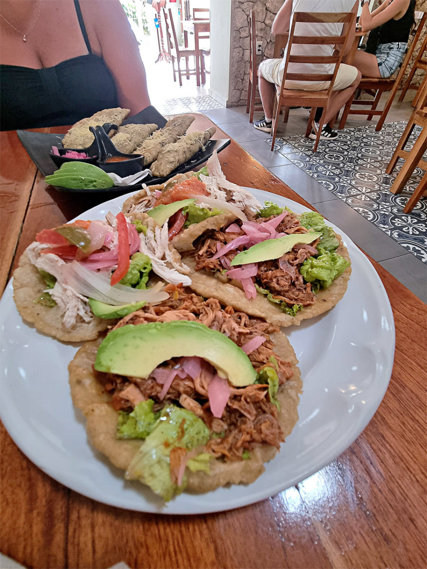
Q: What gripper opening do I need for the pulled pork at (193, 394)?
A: 8 cm
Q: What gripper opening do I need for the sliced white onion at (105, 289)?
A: 2 cm
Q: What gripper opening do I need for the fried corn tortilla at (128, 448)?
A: 12 cm
